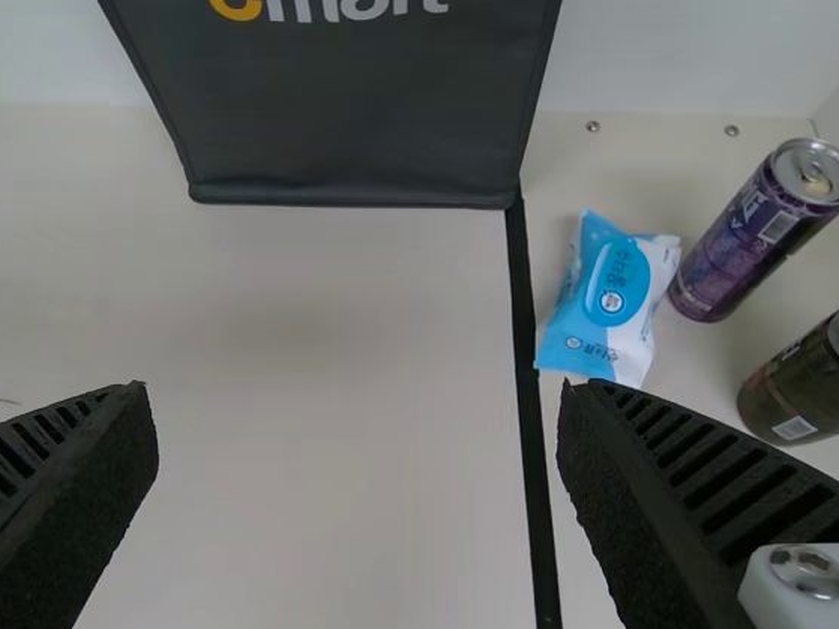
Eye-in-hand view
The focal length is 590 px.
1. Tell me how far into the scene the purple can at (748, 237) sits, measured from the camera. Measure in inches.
16.3 in
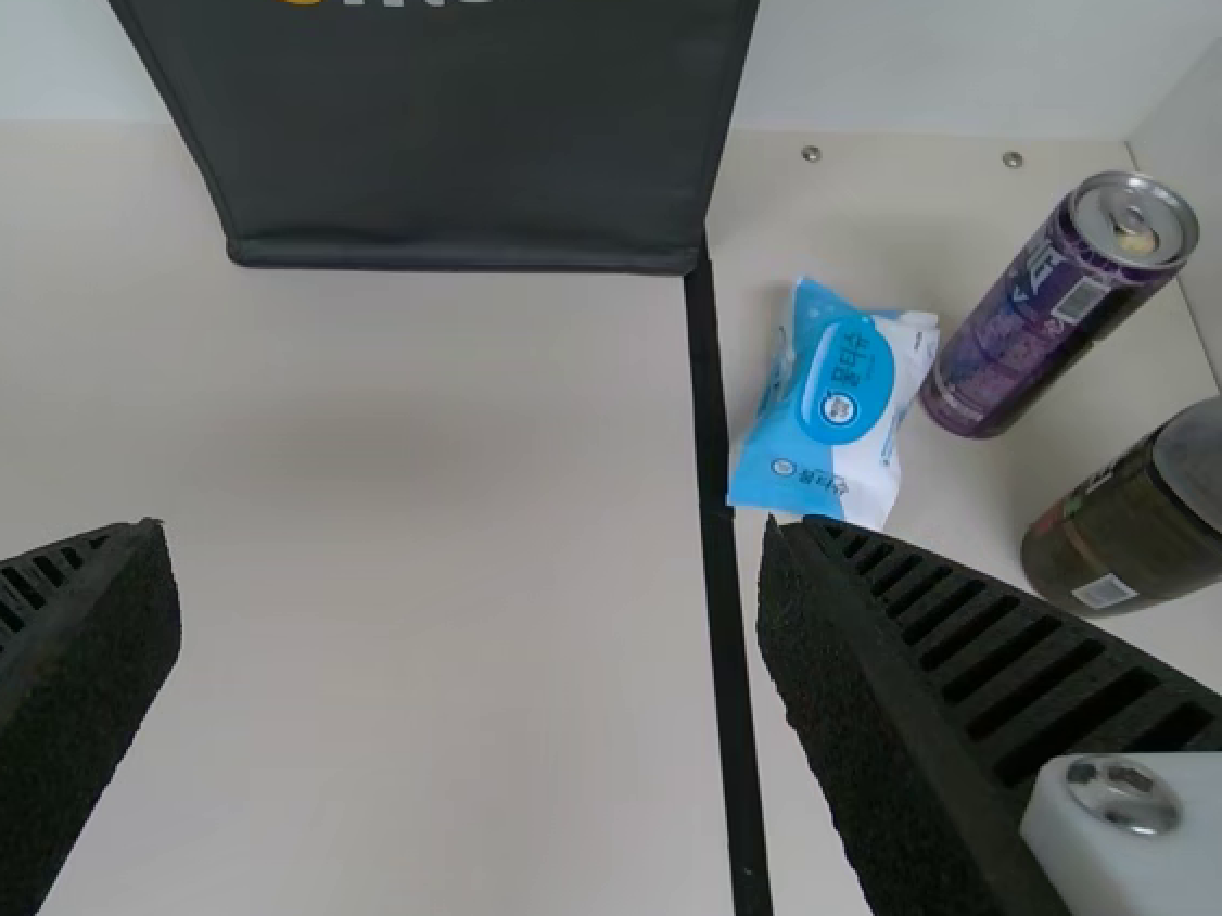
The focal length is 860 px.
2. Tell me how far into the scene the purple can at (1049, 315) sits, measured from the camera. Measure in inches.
16.1 in
